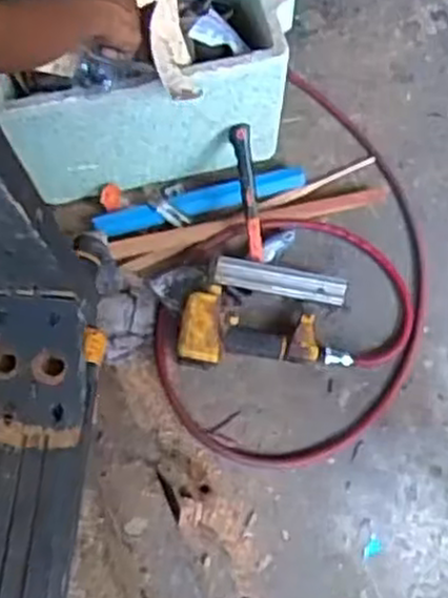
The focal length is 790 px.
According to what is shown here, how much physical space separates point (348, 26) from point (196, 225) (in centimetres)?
49.3

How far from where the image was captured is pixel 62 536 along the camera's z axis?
539 millimetres

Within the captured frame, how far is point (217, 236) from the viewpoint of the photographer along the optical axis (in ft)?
4.015

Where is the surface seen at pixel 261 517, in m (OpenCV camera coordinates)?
(0.053, 0.294, 1.123)

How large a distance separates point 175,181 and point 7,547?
805 mm

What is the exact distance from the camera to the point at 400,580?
3.622 ft

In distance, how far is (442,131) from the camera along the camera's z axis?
4.241ft

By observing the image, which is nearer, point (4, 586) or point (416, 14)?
point (4, 586)

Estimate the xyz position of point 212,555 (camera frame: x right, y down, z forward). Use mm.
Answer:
(-13, 332, 1089)

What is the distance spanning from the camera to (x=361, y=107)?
130.7cm

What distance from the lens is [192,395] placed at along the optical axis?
1174mm

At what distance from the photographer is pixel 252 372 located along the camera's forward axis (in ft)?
3.872

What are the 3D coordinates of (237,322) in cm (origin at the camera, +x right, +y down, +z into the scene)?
(2.1, 3.1, 117.2)

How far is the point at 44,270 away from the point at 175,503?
682mm

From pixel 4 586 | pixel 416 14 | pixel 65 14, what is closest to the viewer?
pixel 4 586

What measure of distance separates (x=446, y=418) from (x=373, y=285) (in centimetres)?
21.8

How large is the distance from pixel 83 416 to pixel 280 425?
0.639m

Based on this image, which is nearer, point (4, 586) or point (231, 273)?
point (4, 586)

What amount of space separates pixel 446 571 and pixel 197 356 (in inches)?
17.44

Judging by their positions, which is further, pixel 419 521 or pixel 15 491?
pixel 419 521

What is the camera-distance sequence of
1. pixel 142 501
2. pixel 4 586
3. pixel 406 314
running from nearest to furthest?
pixel 4 586 → pixel 142 501 → pixel 406 314

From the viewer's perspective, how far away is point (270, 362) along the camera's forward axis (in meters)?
1.185

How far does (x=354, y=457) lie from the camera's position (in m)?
1.145
